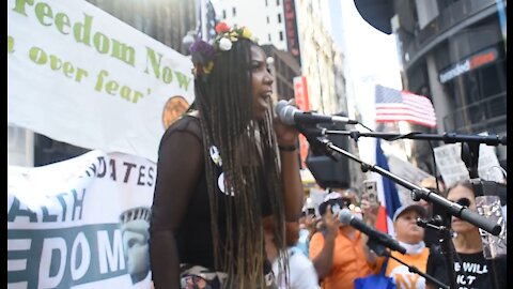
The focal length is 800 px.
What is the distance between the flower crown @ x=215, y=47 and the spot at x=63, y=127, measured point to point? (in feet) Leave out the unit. 1.6
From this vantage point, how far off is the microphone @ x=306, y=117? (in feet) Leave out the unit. 7.1
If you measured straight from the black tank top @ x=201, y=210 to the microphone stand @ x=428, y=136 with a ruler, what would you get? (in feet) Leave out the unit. 2.1
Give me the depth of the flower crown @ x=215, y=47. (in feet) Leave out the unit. 7.5
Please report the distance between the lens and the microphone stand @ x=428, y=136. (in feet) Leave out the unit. 7.1
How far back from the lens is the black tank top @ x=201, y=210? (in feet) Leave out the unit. 7.2
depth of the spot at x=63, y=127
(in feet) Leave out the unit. 7.4
